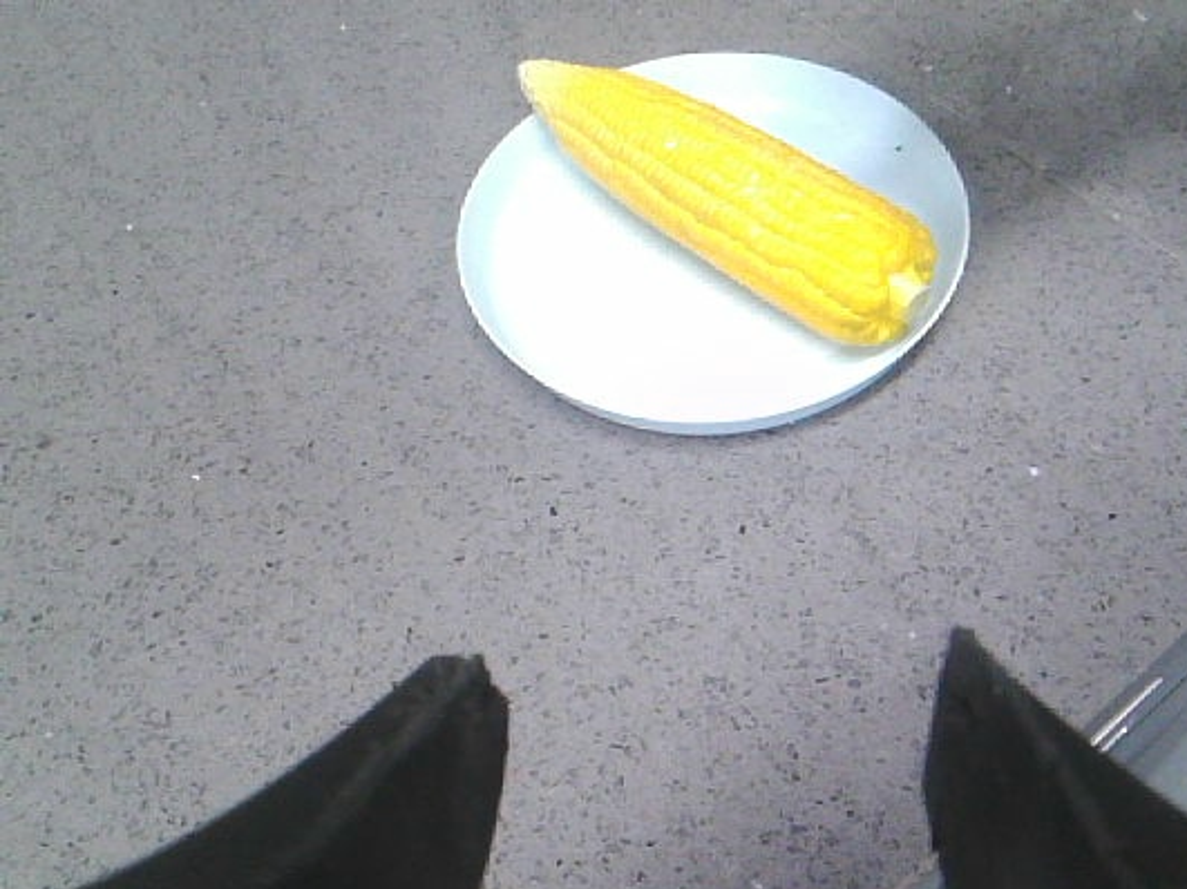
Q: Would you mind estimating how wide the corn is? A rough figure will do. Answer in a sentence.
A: The physical width of the corn comes out to 5cm.
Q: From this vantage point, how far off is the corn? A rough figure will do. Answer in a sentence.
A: Along the camera's viewing axis, the corn is 36cm out.
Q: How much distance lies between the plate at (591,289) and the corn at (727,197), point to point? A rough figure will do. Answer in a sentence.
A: The real-world distance between the plate and the corn is approximately 7cm.
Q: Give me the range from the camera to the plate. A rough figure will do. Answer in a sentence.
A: The plate is at a depth of 40cm.
